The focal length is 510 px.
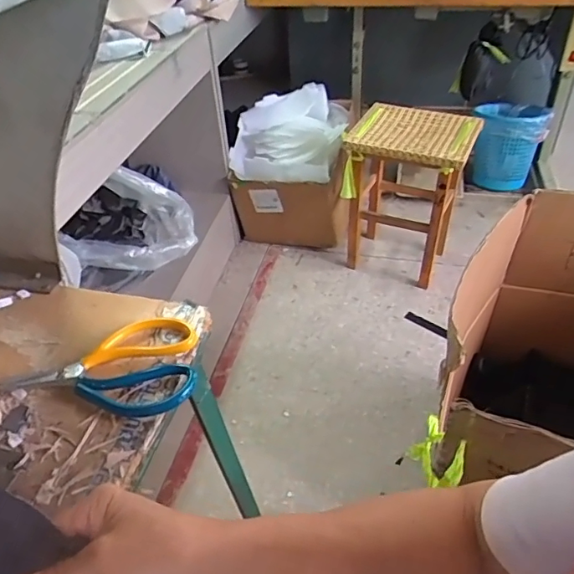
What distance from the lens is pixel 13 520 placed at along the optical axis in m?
0.300

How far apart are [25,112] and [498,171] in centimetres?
191.9

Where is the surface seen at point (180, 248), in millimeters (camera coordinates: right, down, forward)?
(-256, -93, 1233)

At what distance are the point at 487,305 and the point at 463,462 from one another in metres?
0.535

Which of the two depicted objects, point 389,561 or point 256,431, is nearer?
point 389,561

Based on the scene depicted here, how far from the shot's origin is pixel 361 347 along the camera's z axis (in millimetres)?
1524

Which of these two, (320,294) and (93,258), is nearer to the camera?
(93,258)

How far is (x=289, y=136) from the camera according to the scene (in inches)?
68.09

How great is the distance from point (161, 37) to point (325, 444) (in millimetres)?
1122

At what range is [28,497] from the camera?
1.267 ft

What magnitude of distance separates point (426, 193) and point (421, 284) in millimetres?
300

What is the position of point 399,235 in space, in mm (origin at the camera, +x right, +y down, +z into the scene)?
(412, -188, 1881)

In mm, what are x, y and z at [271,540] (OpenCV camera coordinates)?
(-10, 156, 316)

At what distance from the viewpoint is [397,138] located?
4.726ft

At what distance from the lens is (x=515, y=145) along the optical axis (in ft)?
6.313

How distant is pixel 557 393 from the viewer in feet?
4.009

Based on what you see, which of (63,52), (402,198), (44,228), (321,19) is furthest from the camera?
(402,198)

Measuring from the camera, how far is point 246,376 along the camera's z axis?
4.798 ft

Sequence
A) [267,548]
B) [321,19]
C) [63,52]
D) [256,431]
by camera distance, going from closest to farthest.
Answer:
[267,548] < [63,52] < [256,431] < [321,19]

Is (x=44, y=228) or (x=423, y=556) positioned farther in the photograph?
(x=44, y=228)

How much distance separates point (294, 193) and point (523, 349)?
33.62 inches

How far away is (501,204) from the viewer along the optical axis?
2011 mm

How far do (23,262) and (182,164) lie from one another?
1.164 meters
